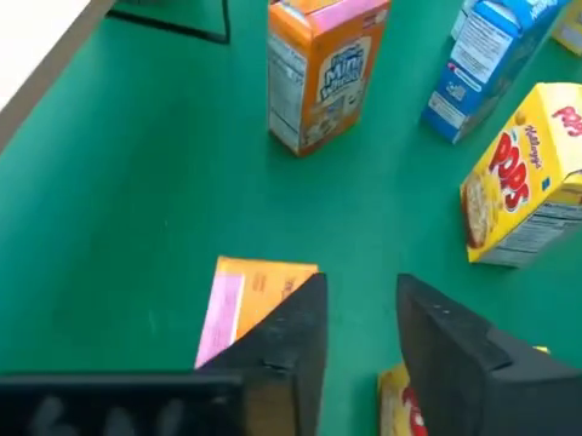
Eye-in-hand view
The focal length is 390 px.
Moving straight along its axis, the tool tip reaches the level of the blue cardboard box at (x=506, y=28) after 7.6 inches.
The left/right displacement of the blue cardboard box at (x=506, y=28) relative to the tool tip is 4.3 inches right.
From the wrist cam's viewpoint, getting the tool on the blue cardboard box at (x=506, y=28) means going up.
